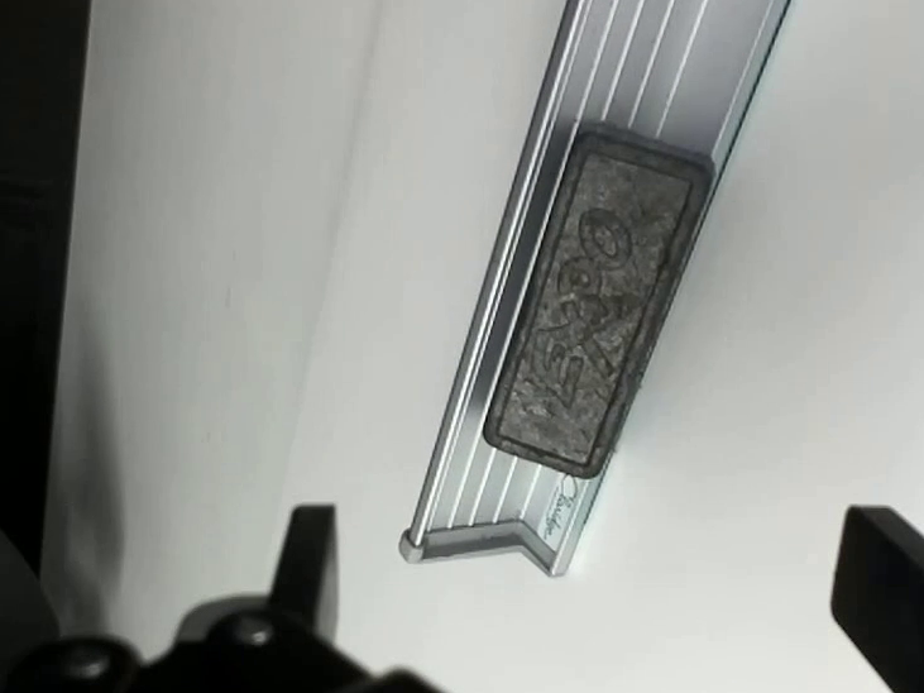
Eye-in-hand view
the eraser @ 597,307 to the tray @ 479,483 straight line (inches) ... 4.2
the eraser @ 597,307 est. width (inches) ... 2.1
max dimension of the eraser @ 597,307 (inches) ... 5.0
